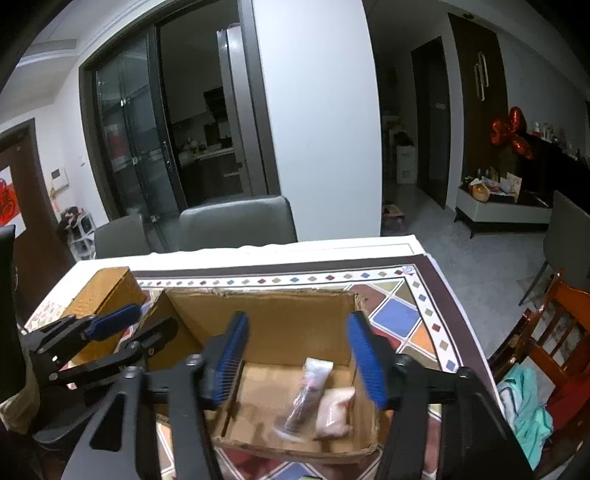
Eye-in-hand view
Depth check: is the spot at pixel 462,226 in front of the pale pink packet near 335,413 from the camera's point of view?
no
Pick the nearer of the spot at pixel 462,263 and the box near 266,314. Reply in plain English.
The box near 266,314, it seems.
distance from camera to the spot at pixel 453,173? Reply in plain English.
Roughly 1.90 meters from the viewpoint.
